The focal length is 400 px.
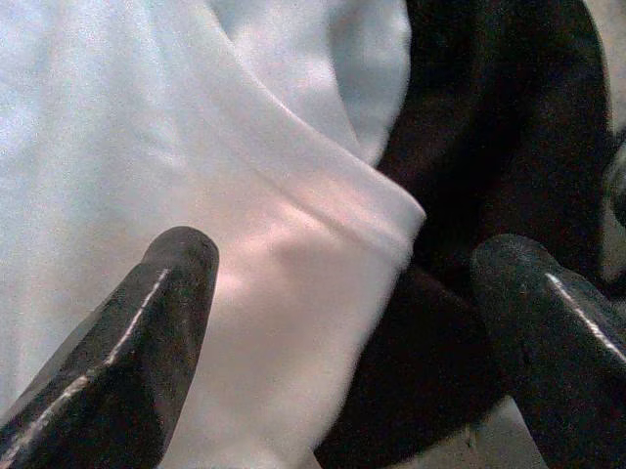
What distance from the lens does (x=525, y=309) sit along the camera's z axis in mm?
76

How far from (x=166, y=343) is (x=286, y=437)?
75 millimetres

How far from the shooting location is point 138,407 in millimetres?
62

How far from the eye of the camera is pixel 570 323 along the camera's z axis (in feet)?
0.210

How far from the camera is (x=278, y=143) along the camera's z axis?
121 mm

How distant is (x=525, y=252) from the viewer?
0.086 m

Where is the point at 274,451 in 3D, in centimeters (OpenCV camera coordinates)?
(-1.4, 6.9, 12.7)

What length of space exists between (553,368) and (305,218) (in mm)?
78

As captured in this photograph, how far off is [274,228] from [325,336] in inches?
1.51

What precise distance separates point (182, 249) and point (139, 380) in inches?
1.18

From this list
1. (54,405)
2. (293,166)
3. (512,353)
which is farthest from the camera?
(293,166)

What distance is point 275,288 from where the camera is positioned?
125mm

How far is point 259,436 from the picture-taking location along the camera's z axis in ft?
0.408

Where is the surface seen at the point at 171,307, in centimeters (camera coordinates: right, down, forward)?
(-2.6, 1.2, 7.0)

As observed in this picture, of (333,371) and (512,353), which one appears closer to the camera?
(512,353)

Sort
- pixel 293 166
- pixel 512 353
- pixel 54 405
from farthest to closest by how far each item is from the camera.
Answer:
1. pixel 293 166
2. pixel 512 353
3. pixel 54 405

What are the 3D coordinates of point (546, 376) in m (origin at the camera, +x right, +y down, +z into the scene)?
(0.041, 0.025, 0.070)

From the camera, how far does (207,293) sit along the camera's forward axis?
8.7cm

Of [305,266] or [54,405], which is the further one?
[305,266]

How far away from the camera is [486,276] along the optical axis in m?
0.094

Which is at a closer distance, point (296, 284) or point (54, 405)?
point (54, 405)

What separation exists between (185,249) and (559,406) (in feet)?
0.250

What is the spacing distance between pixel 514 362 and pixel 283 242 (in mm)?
72
